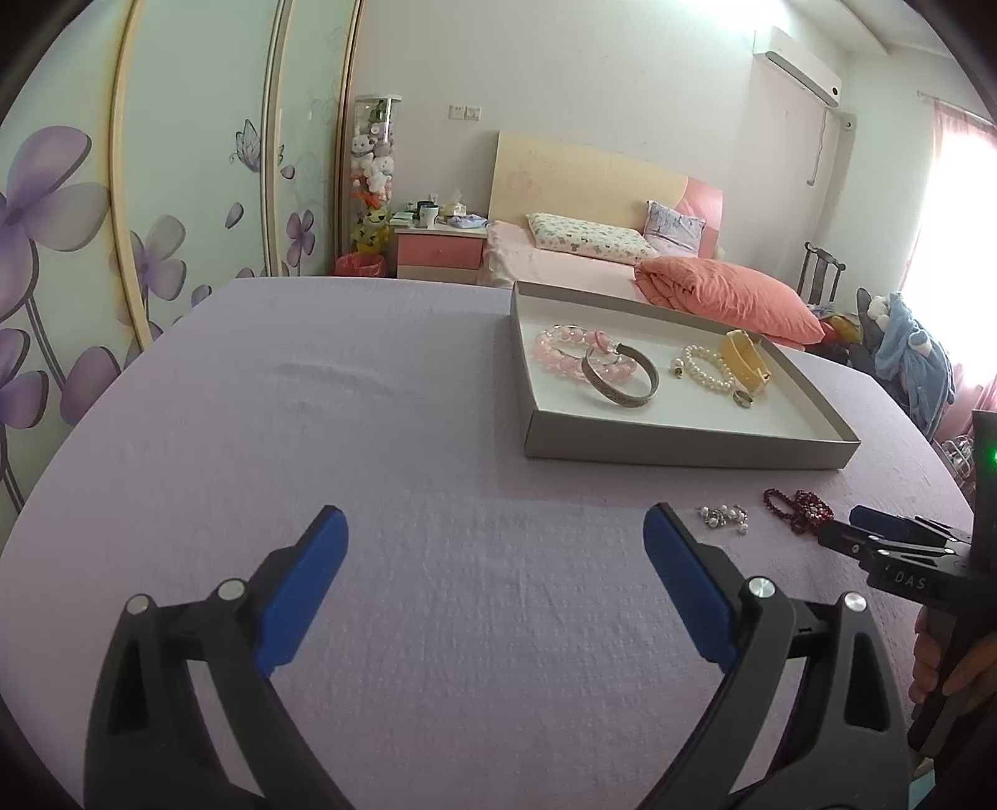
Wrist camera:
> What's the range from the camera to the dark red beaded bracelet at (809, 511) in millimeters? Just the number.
198
